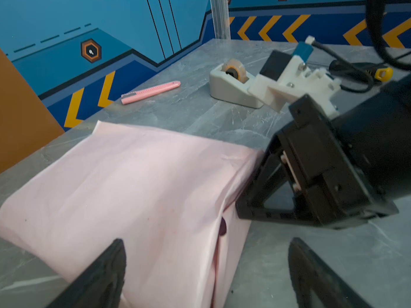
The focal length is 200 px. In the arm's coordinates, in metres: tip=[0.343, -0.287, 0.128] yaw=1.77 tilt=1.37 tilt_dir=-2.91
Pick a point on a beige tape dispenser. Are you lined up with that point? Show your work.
Beige tape dispenser: at (233, 86)
Going straight down, the gripper lands at: (222, 296)
Gap right in the image ≈ 0.042 m
Gap up in the image ≈ 0.301 m
Image right, in the arm's axes = (cos(yaw), sin(yaw)) = (cos(1.77), sin(1.77)) = (-0.198, 0.980)
Image up, in the arm's axes = (-sin(yaw), cos(yaw)) = (-0.980, -0.198)
Move = gap right · image right + gap up · image up = 0.042 · (-0.198, 0.980) + 0.301 · (-0.980, -0.198) = (-0.303, -0.018) m
New position = tip + move = (0.343, -0.287) + (-0.303, -0.018) = (0.040, -0.305) m
Distance to move = √((-0.303)² + (-0.018)²) = 0.304 m
Lined up (within 0.02 m)? 0.304 ≥ 0.02, so no
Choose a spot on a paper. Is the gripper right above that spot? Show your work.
Paper: at (131, 192)
Going straight down, the gripper lands at: (222, 296)
Gap right in the image ≈ -0.070 m
Gap up in the image ≈ 0.065 m
Image right, in the arm's axes = (cos(yaw), sin(yaw)) = (cos(1.77), sin(1.77)) = (-0.198, 0.980)
Image up, in the arm's axes = (-sin(yaw), cos(yaw)) = (-0.980, -0.198)
Move = gap right · image right + gap up · image up = -0.070 · (-0.198, 0.980) + 0.065 · (-0.980, -0.198) = (-0.050, -0.081) m
New position = tip + move = (0.343, -0.287) + (-0.050, -0.081) = (0.293, -0.368) m
Distance to move = √((-0.050)² + (-0.081)²) = 0.095 m
Lined up (within 0.02 m)? 0.095 ≥ 0.02, so no
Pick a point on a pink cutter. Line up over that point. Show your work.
Pink cutter: at (150, 92)
Going straight down, the gripper lands at: (222, 296)
Gap right in the image ≈ -0.143 m
Gap up in the image ≈ 0.386 m
Image right, in the arm's axes = (cos(yaw), sin(yaw)) = (cos(1.77), sin(1.77)) = (-0.198, 0.980)
Image up, in the arm's axes = (-sin(yaw), cos(yaw)) = (-0.980, -0.198)
Move = gap right · image right + gap up · image up = -0.143 · (-0.198, 0.980) + 0.386 · (-0.980, -0.198) = (-0.350, -0.217) m
New position = tip + move = (0.343, -0.287) + (-0.350, -0.217) = (-0.007, -0.504) m
Distance to move = √((-0.350)² + (-0.217)²) = 0.412 m
Lined up to begin with (within 0.02 m)? 0.412 ≥ 0.02, so no
